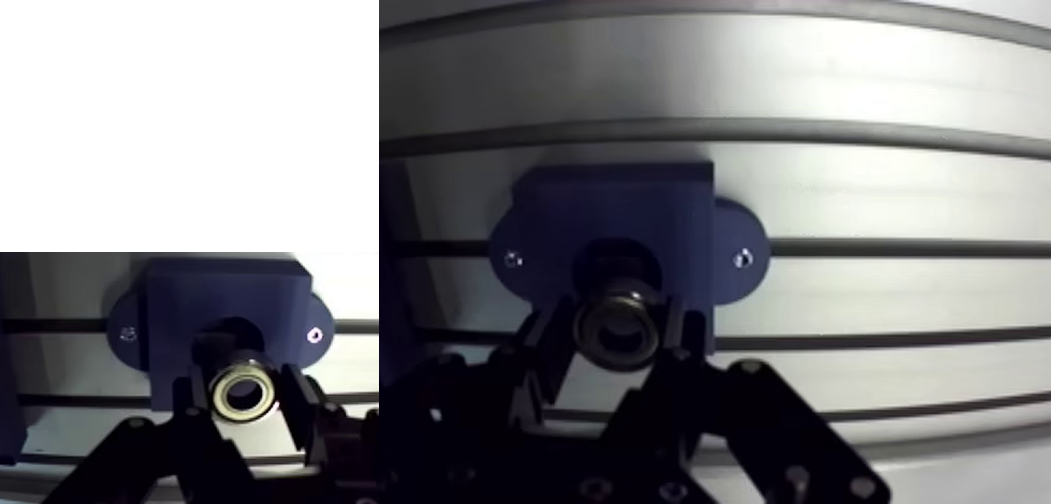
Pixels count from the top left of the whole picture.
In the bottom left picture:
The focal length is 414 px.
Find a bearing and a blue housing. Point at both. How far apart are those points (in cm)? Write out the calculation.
Bearing: at (247, 392), depth ≈ 18.3 cm
Blue housing: at (181, 307), depth ≈ 18.6 cm
Gap in the image plane ≈ 4.9 cm
Depth gap = 18.6 - 18.3 = 0.3 cm
Straight-line distance = sqrt(gap in the image plane^2 + depth gap^2) = sqrt(4.9^2 + 0.3^2) = 4.9 cm
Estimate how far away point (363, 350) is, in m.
0.22
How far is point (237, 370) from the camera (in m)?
0.17
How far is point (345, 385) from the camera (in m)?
0.23
